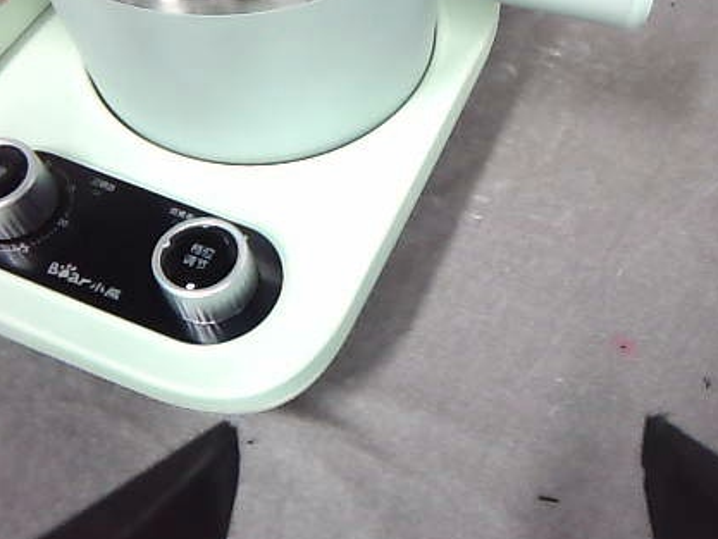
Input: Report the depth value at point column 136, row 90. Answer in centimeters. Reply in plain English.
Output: The camera sees point column 136, row 90 at a depth of 30.1 centimeters.
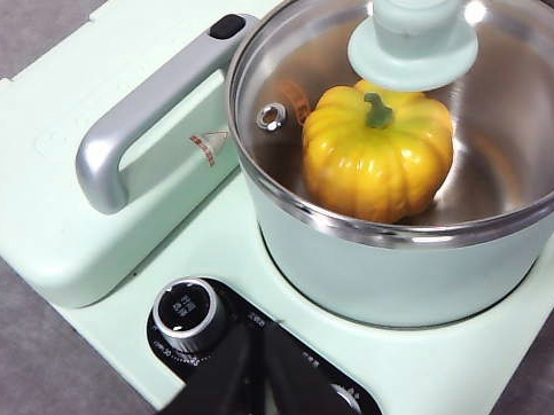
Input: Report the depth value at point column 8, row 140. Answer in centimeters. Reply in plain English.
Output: The camera sees point column 8, row 140 at a depth of 31.8 centimeters.
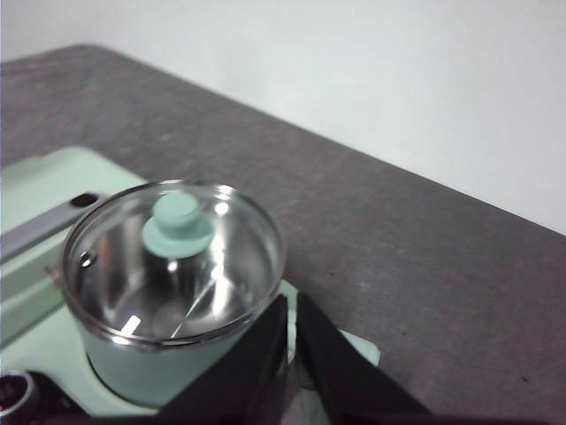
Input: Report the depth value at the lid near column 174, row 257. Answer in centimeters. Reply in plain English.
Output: The camera sees the lid near column 174, row 257 at a depth of 27.5 centimeters.
